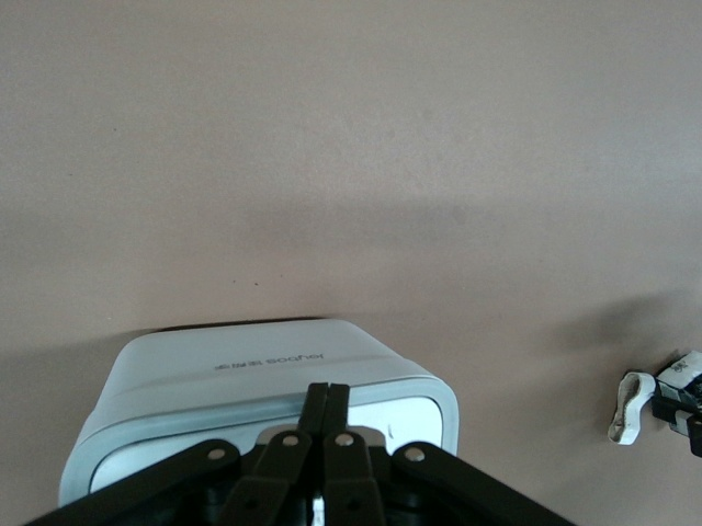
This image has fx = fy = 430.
The depth of the spot at pixel (405, 471) is 4.2 inches.
The depth of the bin at (273, 368) is 7.1 inches.
The depth of the spot at pixel (373, 55) is 10.0 inches.
The depth of the spot at pixel (265, 194) is 9.6 inches.
The depth of the spot at pixel (661, 50) is 13.2 inches.
The depth of the spot at pixel (231, 168) is 9.3 inches.
The z-distance from the camera to the spot at pixel (540, 434) is 14.2 inches.
Looking through the camera, the spot at pixel (392, 87) is about 10.3 inches away.
